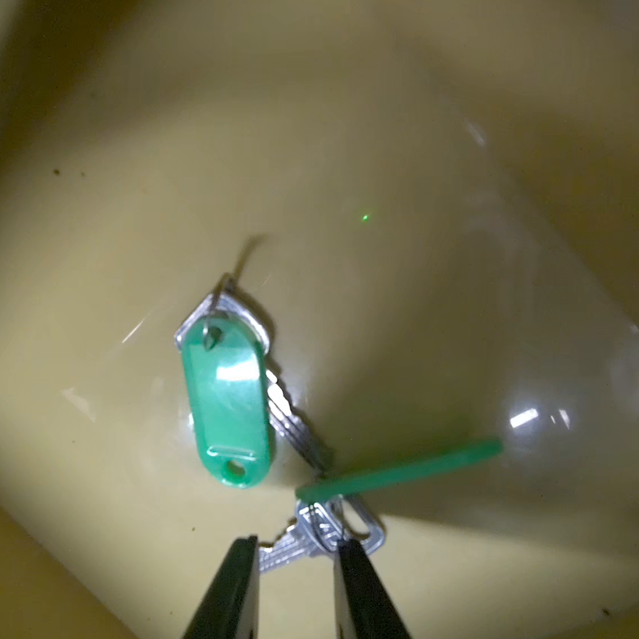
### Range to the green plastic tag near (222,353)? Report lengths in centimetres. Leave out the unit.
9.8

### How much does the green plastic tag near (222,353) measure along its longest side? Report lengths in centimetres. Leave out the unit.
4.8

